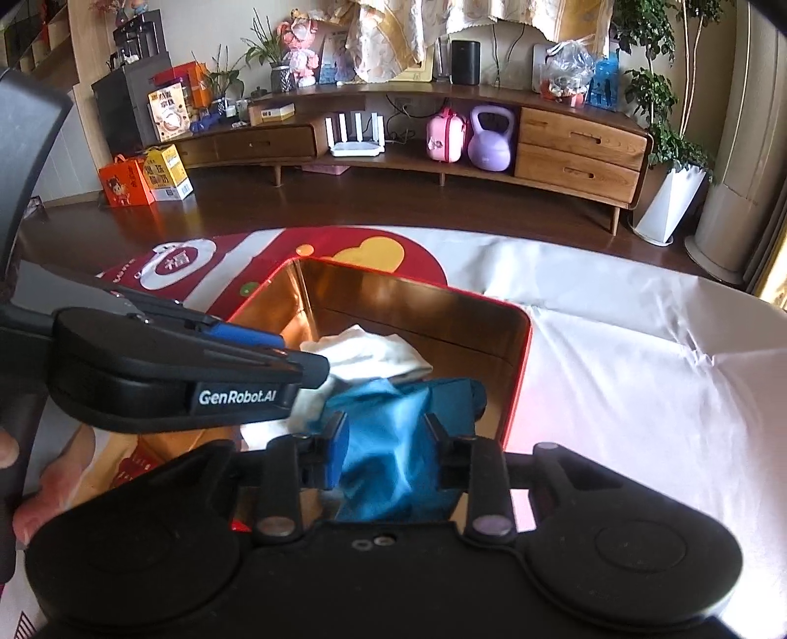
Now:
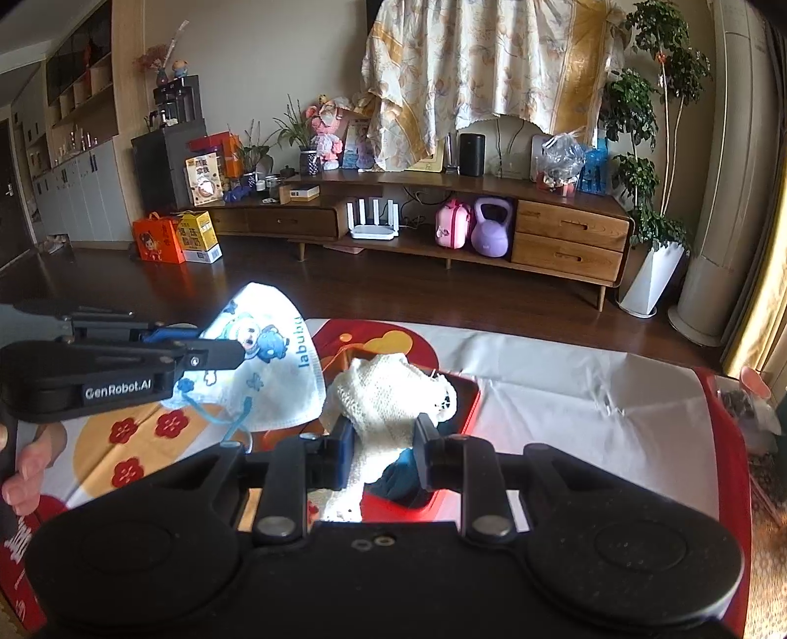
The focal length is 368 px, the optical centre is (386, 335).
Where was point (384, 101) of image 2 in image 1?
[363, 7]
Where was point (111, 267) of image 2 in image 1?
[80, 220]
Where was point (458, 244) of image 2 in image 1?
[453, 157]
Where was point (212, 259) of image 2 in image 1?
[182, 195]
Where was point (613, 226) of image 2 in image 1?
[629, 142]
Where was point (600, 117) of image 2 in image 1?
[612, 26]
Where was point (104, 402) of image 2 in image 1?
on the gripper
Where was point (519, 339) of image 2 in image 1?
[559, 249]
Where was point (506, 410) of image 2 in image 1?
[561, 356]
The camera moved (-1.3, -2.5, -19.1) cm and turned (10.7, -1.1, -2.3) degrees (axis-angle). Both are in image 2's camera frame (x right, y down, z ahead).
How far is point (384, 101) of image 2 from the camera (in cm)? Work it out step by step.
In image 1: (363, 7)
Lens distortion: too large to triangulate
Estimated depth ~ 144.9 cm
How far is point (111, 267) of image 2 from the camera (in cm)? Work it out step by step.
In image 1: (80, 220)
Lens distortion: too large to triangulate
Estimated depth ~ 222.1 cm
